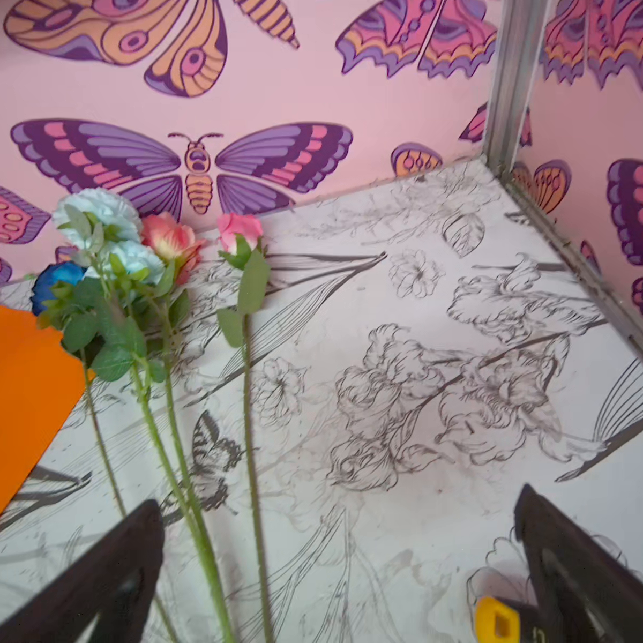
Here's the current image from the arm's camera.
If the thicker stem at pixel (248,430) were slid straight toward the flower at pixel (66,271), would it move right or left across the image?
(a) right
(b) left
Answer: b
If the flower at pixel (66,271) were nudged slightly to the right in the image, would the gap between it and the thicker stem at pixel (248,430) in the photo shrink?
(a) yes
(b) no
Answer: a
